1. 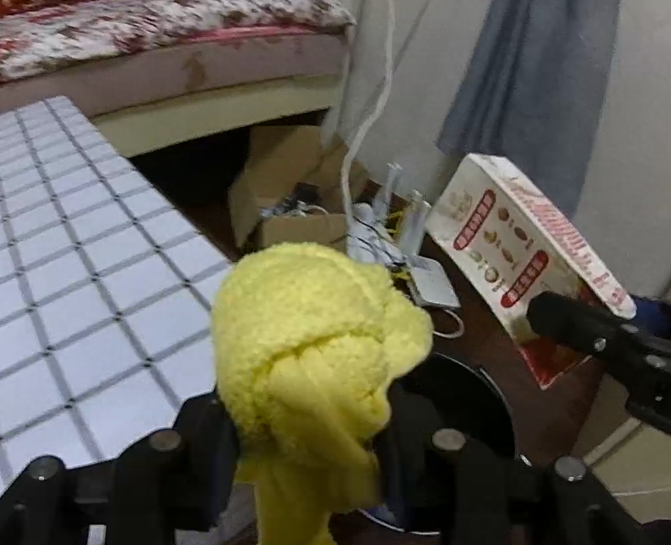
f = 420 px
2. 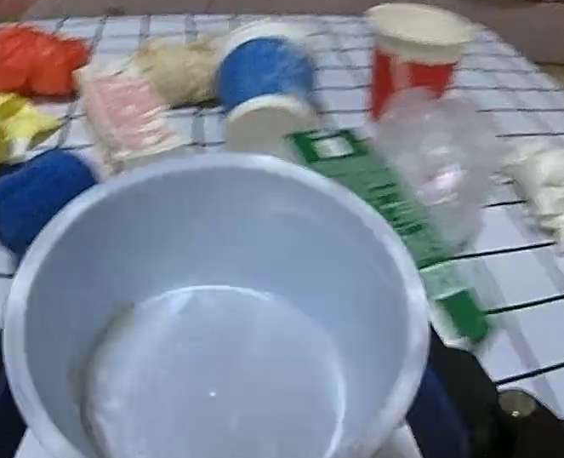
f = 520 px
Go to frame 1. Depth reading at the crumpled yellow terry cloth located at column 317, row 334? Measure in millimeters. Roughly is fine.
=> 83mm
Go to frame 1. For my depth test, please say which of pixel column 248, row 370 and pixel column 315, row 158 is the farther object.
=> pixel column 315, row 158
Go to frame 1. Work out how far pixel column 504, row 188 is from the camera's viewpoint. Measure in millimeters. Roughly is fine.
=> 170mm
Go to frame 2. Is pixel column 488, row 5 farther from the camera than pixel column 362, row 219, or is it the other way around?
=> pixel column 488, row 5
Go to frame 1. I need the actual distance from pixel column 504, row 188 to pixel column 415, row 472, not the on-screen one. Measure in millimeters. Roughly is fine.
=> 135mm
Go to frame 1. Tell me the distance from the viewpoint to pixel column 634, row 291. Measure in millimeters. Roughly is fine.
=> 713mm
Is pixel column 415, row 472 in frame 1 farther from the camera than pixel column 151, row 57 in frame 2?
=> no
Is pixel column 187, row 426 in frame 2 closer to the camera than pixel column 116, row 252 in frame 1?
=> yes
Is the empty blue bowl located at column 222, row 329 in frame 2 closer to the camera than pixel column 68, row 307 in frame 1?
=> yes
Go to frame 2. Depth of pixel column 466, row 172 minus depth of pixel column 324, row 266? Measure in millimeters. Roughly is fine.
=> 132mm
